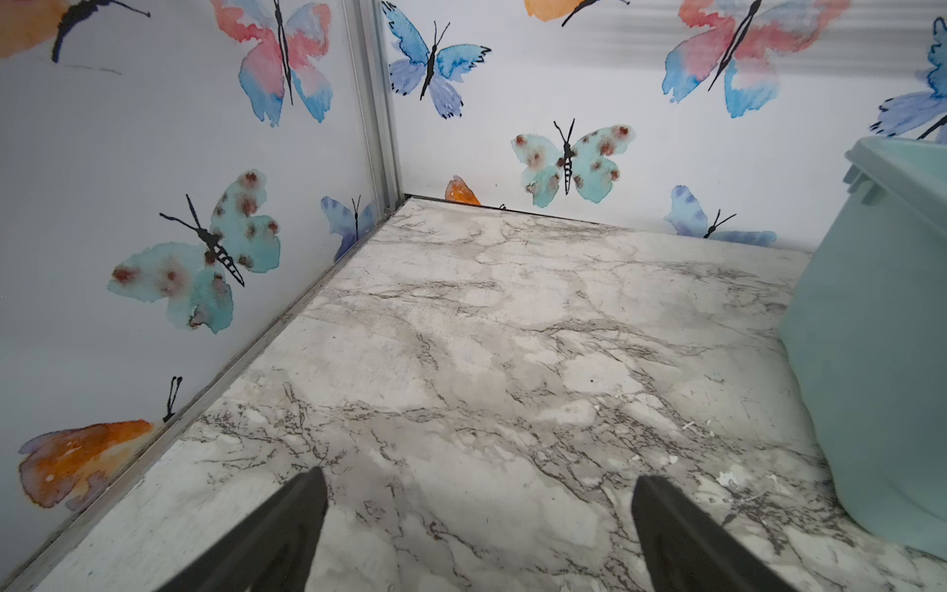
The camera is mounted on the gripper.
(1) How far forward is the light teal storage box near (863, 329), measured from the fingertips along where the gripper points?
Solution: It's 95 mm.
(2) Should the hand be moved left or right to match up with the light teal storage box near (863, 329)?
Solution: The answer is right.
